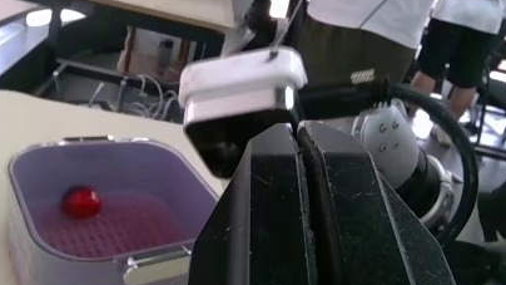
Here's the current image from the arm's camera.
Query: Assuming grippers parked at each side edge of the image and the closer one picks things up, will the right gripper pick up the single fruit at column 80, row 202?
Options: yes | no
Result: no
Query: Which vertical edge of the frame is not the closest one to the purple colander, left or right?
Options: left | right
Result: right
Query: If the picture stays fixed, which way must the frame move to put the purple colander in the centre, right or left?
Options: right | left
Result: left
